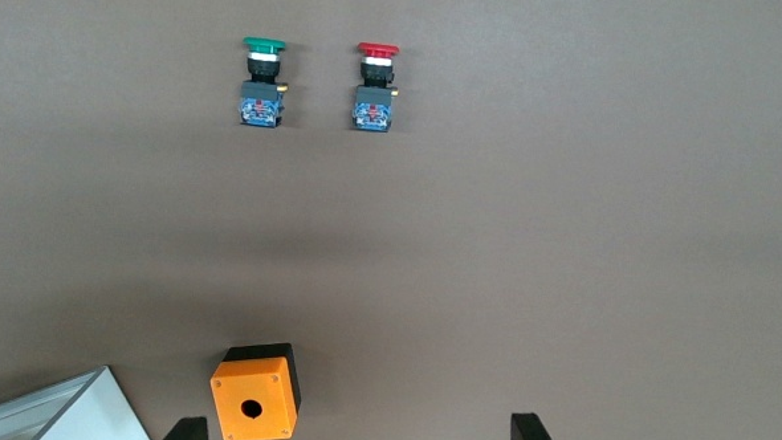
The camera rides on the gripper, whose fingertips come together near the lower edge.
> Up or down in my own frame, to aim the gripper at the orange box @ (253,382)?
Go down.
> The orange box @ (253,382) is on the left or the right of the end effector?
For the orange box, it's left.
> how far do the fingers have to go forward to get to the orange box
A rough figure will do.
Approximately 339 mm.
